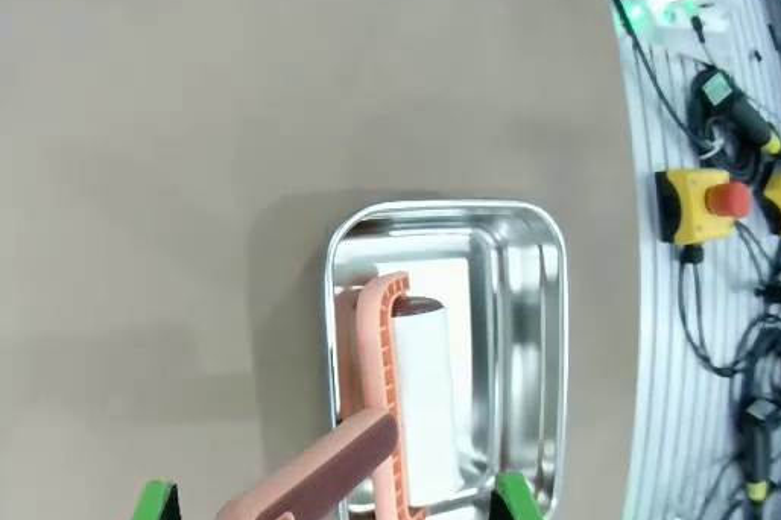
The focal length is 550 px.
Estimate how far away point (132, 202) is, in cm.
26.1
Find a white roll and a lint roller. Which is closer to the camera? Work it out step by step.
White roll: at (421, 338), depth ≈ 26.0 cm
Lint roller: at (366, 440), depth ≈ 21.7 cm
Comparison: 21.7 < 26.0
Answer: lint roller
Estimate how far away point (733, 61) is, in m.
0.53
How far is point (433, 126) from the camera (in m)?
0.29
